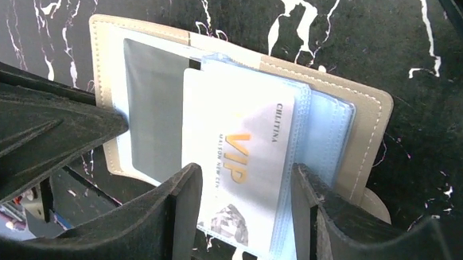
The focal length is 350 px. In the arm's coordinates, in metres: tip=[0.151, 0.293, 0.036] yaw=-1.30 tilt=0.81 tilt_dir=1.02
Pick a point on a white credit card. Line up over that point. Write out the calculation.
White credit card: pixel (237, 112)
Going straight down, the gripper lands at: (257, 163)
Gap right in the image ≈ -0.009 m
Gap up in the image ≈ 0.022 m
Image right, in the arm's axes = (cos(yaw), sin(yaw)) = (cos(-1.30), sin(-1.30)) = (0.267, -0.964)
Image up, in the arm's axes = (-sin(yaw), cos(yaw)) = (0.964, 0.267)
Move = gap right * image right + gap up * image up = -0.009 * (0.267, -0.964) + 0.022 * (0.964, 0.267) = (0.019, 0.015) m
Goal = tip + move = (0.151, 0.293) + (0.019, 0.015) = (0.170, 0.308) m
Length of the move = sqrt(0.019^2 + 0.015^2) = 0.024 m
Lined up before moving (within 0.02 m)? 0.024 >= 0.02, so no
